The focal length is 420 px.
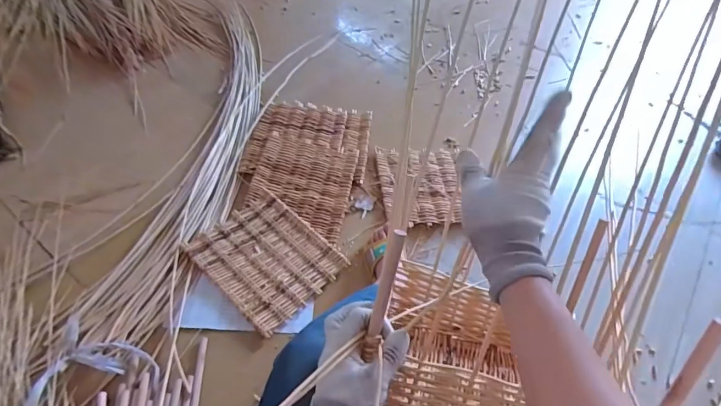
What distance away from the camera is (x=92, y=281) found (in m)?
0.94

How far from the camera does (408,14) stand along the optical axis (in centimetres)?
179.5

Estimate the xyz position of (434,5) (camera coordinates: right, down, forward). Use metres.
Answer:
(0.319, -0.850, 1.827)

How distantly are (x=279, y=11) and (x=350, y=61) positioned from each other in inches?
16.51

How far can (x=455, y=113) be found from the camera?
141.6 cm

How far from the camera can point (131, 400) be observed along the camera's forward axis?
2.535 feet

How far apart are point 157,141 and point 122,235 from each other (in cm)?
34.5

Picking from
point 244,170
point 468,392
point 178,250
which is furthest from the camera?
point 244,170

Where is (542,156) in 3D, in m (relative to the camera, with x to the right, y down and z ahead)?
(0.168, -0.043, 0.391)

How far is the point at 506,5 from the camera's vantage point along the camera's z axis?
5.715ft

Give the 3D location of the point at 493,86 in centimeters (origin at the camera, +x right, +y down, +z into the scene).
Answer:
(45.5, -39.8, 145.1)

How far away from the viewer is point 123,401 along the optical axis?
77.2cm

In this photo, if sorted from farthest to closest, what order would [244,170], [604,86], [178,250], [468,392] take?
[604,86]
[244,170]
[178,250]
[468,392]

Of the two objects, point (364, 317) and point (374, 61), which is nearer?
point (364, 317)

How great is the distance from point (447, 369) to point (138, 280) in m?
0.74

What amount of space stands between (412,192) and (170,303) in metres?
0.63

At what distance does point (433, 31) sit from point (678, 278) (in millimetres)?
1225

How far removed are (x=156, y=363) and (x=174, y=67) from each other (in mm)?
1003

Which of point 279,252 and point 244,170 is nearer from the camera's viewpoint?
point 279,252

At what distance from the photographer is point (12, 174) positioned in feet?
3.59

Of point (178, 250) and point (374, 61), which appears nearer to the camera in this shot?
point (178, 250)

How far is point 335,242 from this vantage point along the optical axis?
3.423ft

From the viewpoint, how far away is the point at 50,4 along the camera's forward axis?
1.53m
